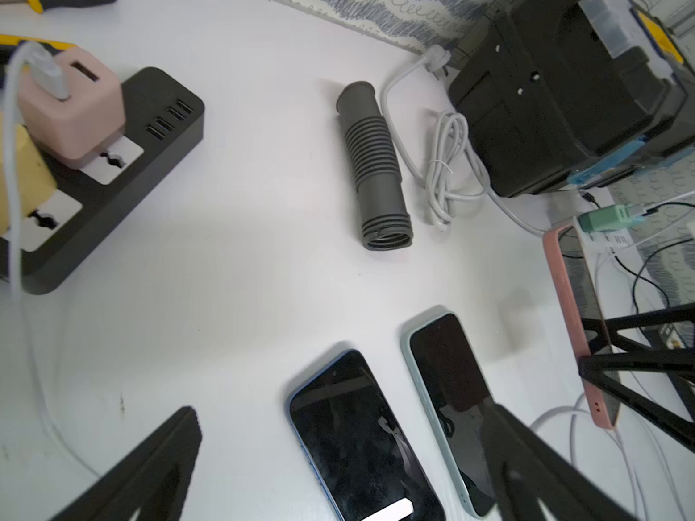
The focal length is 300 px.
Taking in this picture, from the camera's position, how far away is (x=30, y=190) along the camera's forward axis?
14.3 cm

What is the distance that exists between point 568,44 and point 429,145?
16.3cm

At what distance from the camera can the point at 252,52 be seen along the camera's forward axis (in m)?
0.30

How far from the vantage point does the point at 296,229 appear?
0.26m

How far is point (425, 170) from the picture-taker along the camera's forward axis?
360 millimetres

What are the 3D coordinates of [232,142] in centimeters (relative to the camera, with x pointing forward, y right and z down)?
(25.6, -10.0, -9.6)

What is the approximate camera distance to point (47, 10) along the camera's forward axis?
218mm

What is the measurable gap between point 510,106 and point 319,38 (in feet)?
0.81

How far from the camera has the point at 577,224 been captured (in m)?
0.44

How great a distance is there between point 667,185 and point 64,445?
35.07 inches

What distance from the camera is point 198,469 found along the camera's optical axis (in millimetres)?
175

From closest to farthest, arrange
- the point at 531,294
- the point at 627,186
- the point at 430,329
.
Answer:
1. the point at 430,329
2. the point at 531,294
3. the point at 627,186

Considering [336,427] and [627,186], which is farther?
[627,186]

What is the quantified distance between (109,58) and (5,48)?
2.38 inches

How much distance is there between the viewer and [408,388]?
256mm

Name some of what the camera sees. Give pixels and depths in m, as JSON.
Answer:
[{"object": "phone", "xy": [575, 315], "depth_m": 0.256}, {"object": "black power strip", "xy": [102, 191], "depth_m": 0.171}]

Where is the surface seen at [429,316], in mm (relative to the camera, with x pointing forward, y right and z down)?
(290, 77, 50)

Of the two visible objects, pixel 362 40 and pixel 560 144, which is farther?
pixel 362 40
